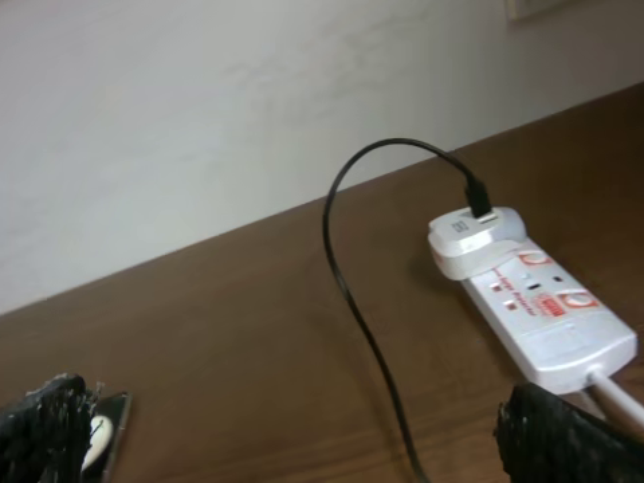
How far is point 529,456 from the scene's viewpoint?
3.44 inches

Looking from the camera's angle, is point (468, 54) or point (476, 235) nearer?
point (476, 235)

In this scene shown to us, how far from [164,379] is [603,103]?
0.65 meters

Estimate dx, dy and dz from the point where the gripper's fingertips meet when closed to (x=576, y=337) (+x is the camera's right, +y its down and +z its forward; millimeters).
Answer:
(163, 25, 182)

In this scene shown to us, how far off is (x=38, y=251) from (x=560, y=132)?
0.74m

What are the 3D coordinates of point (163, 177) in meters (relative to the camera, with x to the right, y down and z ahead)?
(-0.221, -0.088, 0.591)

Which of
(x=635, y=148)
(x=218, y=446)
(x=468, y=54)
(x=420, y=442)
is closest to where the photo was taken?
(x=420, y=442)

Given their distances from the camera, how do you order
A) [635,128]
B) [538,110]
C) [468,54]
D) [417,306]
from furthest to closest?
[538,110]
[468,54]
[635,128]
[417,306]

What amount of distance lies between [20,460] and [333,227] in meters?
0.49

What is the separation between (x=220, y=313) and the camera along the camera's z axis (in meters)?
0.47

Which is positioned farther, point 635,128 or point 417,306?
point 635,128

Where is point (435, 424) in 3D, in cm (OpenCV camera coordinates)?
(7.3, 11.8, 28.4)

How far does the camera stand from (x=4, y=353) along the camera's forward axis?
548mm

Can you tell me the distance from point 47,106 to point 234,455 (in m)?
0.48

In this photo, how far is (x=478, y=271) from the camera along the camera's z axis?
34.8cm

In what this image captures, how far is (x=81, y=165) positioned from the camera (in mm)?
567

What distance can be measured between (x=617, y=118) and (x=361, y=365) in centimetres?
46.8

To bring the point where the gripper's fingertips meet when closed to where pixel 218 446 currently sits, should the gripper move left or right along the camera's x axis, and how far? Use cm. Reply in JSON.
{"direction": "left", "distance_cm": 7.3}

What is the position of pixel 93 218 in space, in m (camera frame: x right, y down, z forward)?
(-0.326, -0.033, 0.602)

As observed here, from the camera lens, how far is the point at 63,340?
53.0cm

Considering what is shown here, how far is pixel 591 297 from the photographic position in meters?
0.30

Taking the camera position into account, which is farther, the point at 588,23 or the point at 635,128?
the point at 588,23

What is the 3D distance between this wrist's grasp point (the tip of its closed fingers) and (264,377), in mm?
287

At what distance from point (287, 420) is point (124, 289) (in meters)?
0.38

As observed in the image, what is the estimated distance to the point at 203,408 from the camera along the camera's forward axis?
35.9 cm

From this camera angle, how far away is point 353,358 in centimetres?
35.5

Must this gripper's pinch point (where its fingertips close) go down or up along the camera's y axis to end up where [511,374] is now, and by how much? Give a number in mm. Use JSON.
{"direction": "down", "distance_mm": 55}
